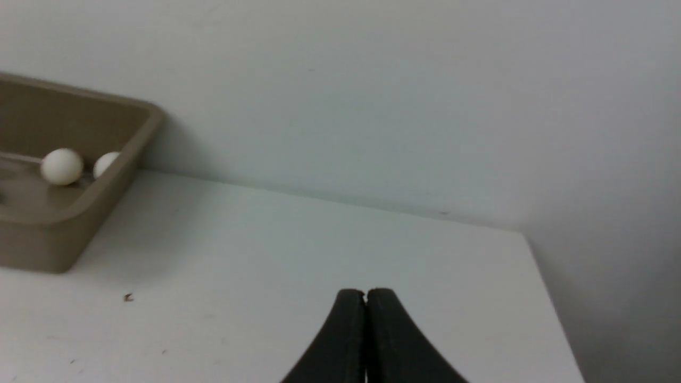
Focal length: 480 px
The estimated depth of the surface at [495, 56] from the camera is 22.0 inches.
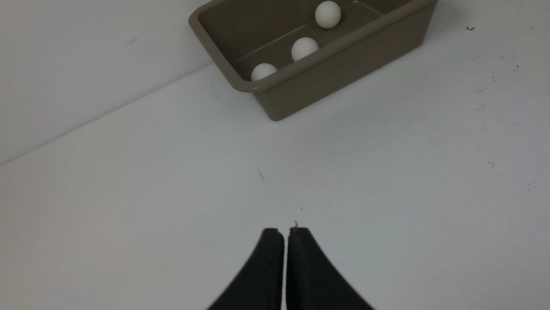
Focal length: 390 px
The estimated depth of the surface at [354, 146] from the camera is 17.9 inches.
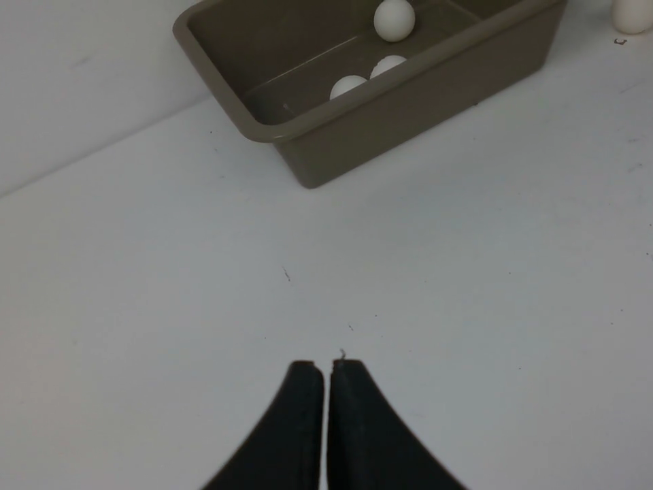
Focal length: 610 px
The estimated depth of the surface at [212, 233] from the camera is 19.7 inches.
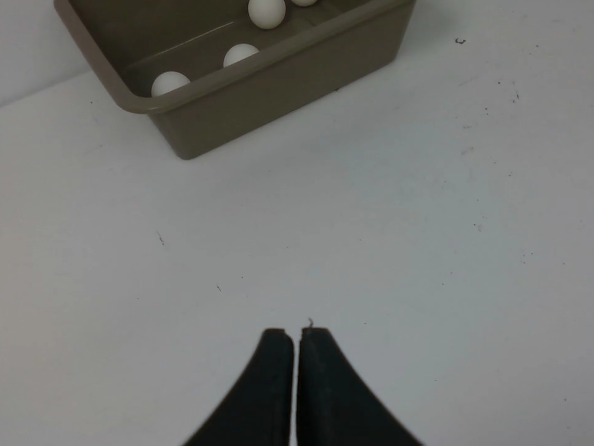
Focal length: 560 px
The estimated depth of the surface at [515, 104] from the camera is 20.0 inches.
